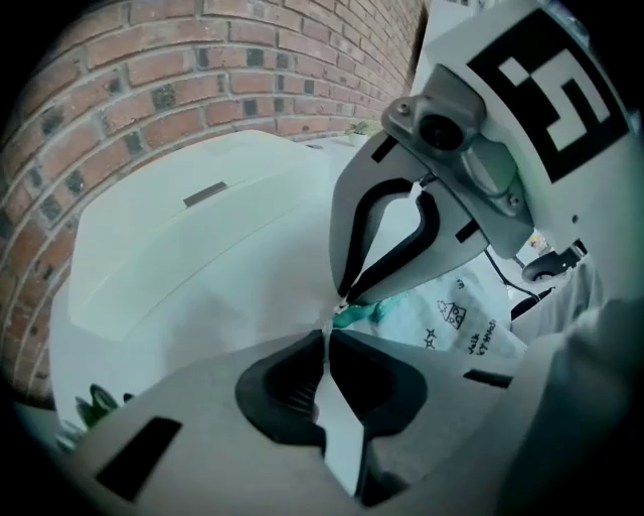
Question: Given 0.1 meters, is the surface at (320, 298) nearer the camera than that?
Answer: no

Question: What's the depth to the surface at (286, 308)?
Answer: Around 11.8 centimeters.

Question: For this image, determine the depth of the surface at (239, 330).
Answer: That's 10.2 centimeters.

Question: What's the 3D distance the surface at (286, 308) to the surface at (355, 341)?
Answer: About 6.9 centimeters.

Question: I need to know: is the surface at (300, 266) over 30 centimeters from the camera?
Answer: no

